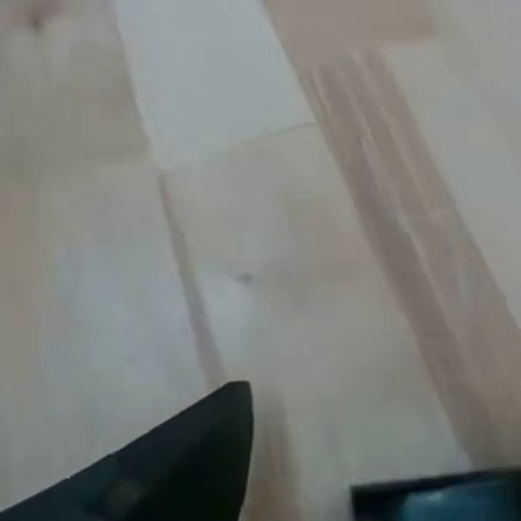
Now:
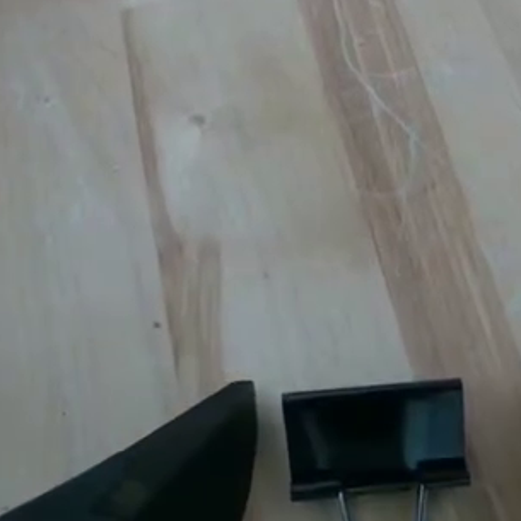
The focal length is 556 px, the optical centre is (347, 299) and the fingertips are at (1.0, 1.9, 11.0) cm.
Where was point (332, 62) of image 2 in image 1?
[369, 205]
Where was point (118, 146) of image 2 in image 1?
[166, 307]
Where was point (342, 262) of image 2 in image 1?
[404, 405]
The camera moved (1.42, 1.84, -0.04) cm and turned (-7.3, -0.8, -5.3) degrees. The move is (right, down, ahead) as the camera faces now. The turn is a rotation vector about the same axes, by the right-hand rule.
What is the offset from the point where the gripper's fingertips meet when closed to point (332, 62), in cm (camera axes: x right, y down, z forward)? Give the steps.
In image 1: (369, 205)
Lens distortion: small
With the camera's turn undone = (369, 205) rotated by (7.3, 0.8, 5.3) degrees = (390, 133)
Shift in y = 133 - 62 = 71 px
Pixels from centre = 133 - 299 = -166 px
Depth = (focal length * move down - pixels from centre * move ahead) / shift = (556 * 1.84 - (-166) * (-0.04)) / 71 = (1023.04 - 6.64) / 71 = 1016.4 / 71 = 14.3 cm
Right of the camera = (x - centre x) * depth / focal length = (332 - 347) * 14.3 / 556 = -0.4 cm
Down from the camera = (y - centre y) * depth / focal length = (62 - 299) * 14.3 / 556 = -6.1 cm
From the fingertips = (right, down, depth) - fingertips = (-0.4, -6.1, 14.3) - (1.0, 1.9, 11.0) = (-1.4, -8.0, 3.3) cm
Between the fingers? no
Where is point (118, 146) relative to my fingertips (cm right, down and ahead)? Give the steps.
In image 1: (166, 307)
Lens distortion: small
With the camera's turn undone = (166, 307) rotated by (7.3, 0.8, 5.3) degrees = (176, 220)
Shift in y = 220 - 146 = 74 px
Pixels from centre = 220 - 299 = -79 px
Depth = (focal length * move down - pixels from centre * move ahead) / shift = (556 * 1.84 - (-79) * (-0.04)) / 74 = (1023.04 - 3.16) / 74 = 1019.88 / 74 = 13.8 cm
Right of the camera = (x - centre x) * depth / focal length = (118 - 347) * 13.8 / 556 = -5.7 cm
Down from the camera = (y - centre y) * depth / focal length = (146 - 299) * 13.8 / 556 = -3.8 cm
From the fingertips = (right, down, depth) - fingertips = (-5.7, -3.8, 13.8) - (1.0, 1.9, 11.0) = (-6.7, -5.7, 2.8) cm
Between the fingers? no
